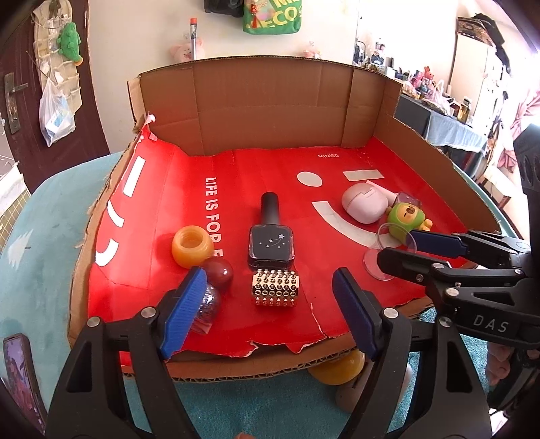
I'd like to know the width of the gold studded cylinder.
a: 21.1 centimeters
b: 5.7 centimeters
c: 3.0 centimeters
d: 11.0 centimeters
c: 3.0 centimeters
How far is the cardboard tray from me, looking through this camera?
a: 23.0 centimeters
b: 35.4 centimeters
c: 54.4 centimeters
a: 23.0 centimeters
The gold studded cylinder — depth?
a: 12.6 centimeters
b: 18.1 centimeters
a: 12.6 centimeters
